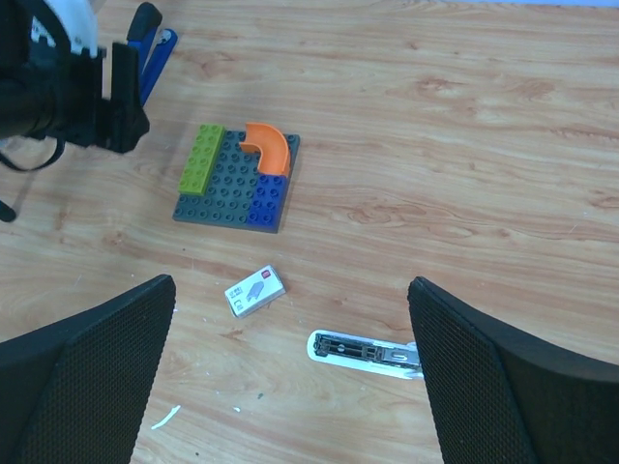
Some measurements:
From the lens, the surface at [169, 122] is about 21.9 in away.
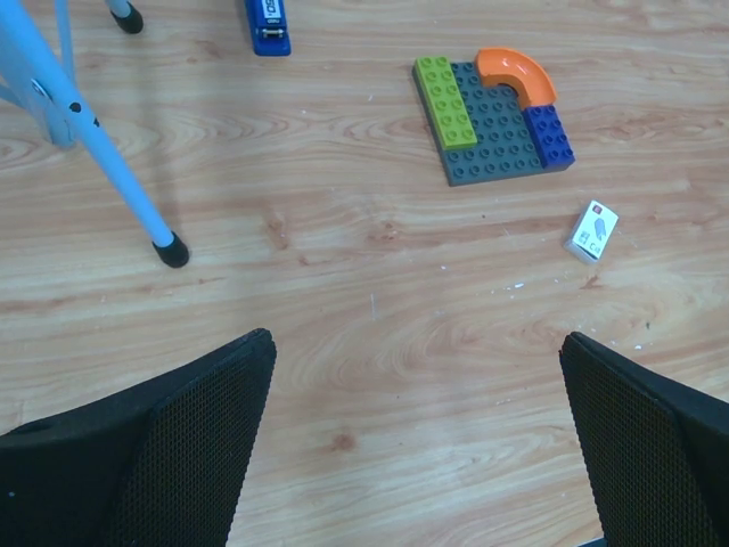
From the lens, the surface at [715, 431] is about 2.7 in away.
